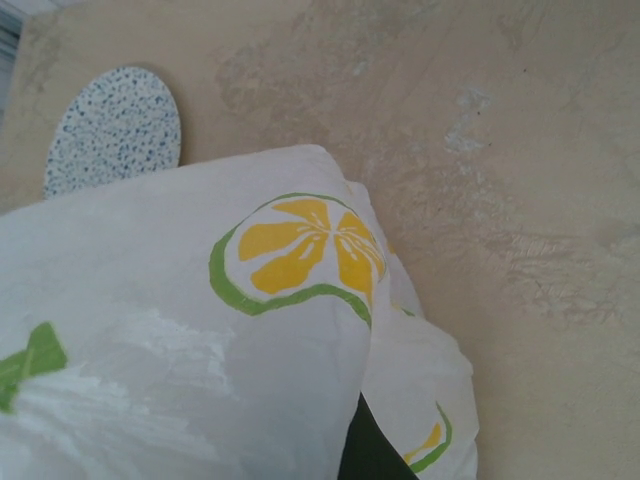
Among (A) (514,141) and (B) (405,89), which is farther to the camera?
(B) (405,89)

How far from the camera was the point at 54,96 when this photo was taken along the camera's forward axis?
592 mm

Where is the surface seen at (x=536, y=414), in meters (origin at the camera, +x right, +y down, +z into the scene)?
(0.157, 0.127, 0.280)

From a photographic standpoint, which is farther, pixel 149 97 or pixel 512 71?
pixel 149 97

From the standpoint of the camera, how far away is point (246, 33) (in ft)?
1.457

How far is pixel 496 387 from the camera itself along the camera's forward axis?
293mm

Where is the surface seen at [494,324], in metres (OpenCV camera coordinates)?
(0.135, 0.066, 0.300)

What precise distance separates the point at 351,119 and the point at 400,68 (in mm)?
63

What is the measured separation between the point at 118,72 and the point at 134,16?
3.47 inches

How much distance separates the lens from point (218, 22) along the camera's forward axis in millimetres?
466

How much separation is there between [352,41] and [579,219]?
10.15 inches

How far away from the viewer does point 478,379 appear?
299 mm

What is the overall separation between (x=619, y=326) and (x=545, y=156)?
0.431 ft

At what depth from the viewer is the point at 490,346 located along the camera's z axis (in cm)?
29.9

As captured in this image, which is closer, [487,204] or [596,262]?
[596,262]

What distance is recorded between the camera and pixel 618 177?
279 millimetres

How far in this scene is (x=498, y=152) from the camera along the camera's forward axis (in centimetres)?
31.5

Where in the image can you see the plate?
[116, 131]
